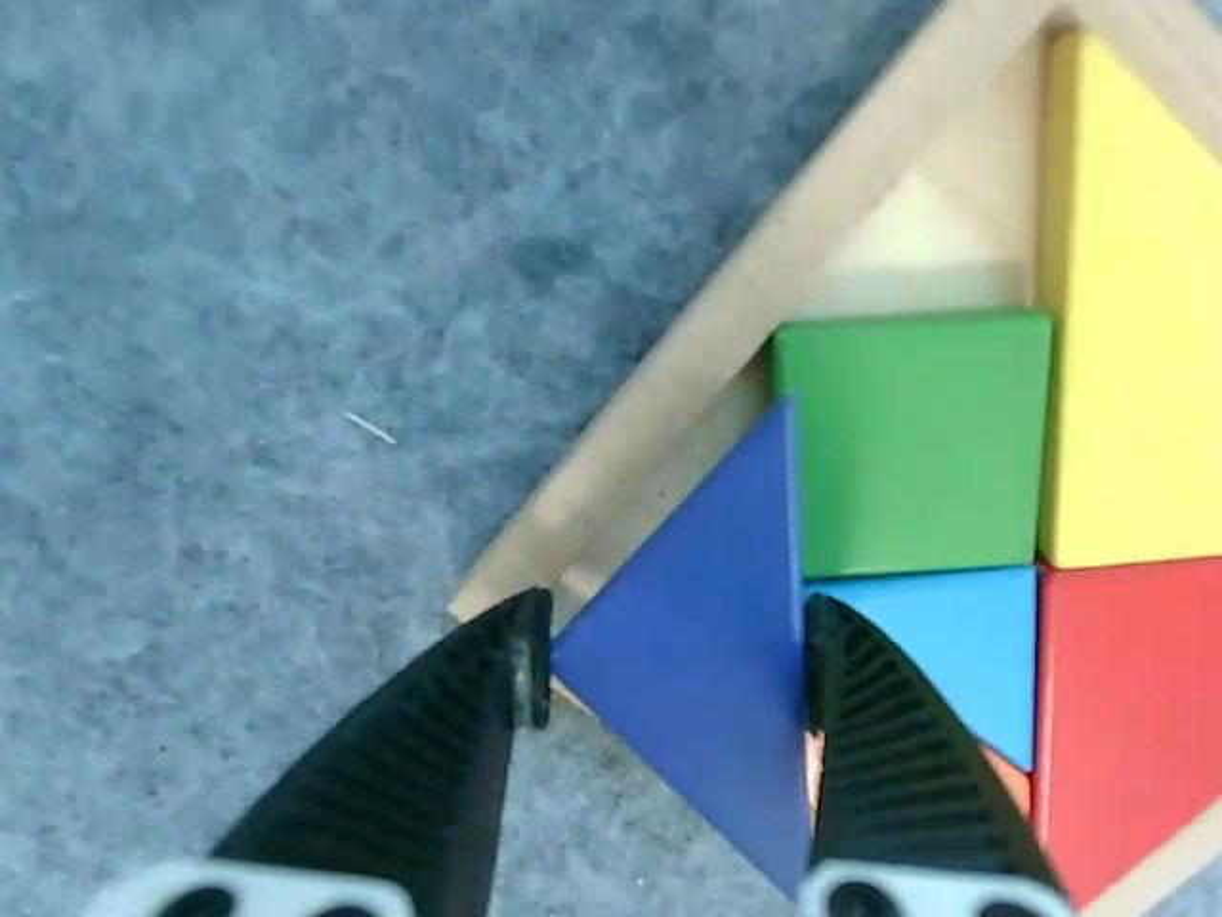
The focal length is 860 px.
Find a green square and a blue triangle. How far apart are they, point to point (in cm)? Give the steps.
Green square: at (923, 409), depth: about 11.4 cm
Blue triangle: at (680, 654), depth: about 11.1 cm
Offset in the image plane: about 4.5 cm
Depth offset = 11.4 - 11.1 = 0.3 cm
Distance = sqrt(offset in the image plane^2 + depth offset^2) = sqrt(4.5^2 + 0.3^2) = 4.5 cm
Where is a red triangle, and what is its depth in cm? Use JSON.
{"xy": [1131, 635], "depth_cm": 12.3}
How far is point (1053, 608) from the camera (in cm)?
12.2
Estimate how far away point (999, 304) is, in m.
0.116
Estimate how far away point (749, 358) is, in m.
0.113
